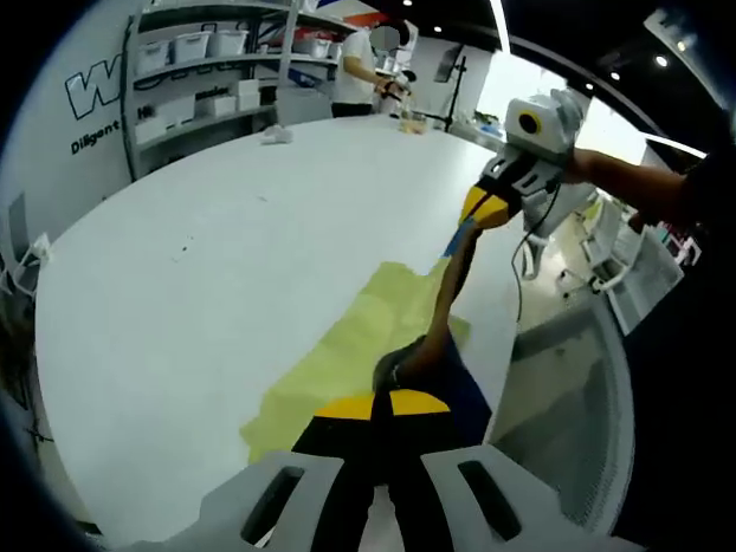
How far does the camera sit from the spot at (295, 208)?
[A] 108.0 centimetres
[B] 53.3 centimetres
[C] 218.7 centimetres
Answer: [B]
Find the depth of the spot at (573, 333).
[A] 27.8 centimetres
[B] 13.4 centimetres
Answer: [A]
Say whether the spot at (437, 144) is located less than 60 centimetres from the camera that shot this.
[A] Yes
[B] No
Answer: [B]
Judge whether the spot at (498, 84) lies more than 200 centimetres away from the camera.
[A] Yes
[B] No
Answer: [A]
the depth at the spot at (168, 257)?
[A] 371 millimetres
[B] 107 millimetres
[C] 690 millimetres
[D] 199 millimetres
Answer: [A]
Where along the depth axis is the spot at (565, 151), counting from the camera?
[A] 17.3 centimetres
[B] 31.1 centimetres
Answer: [A]
